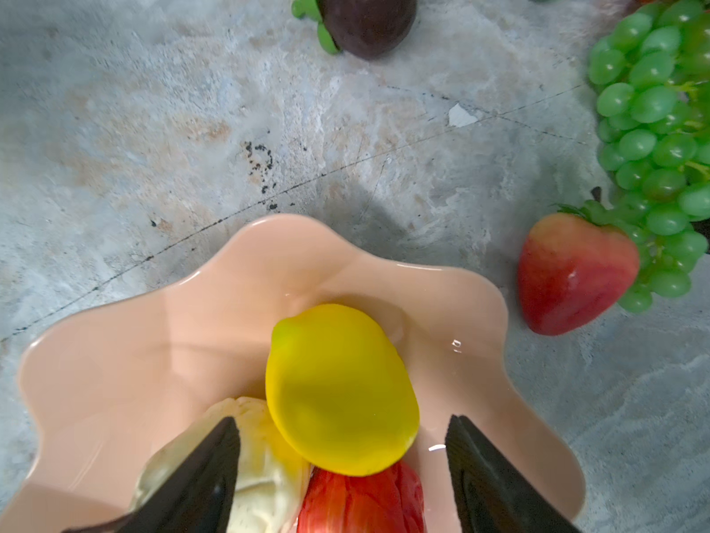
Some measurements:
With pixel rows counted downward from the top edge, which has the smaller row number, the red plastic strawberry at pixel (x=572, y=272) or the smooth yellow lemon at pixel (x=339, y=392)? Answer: the red plastic strawberry
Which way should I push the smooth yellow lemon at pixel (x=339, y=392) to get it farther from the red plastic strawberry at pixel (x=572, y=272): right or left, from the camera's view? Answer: left
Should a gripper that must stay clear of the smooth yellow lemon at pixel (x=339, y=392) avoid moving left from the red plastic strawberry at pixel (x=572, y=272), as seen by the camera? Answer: yes
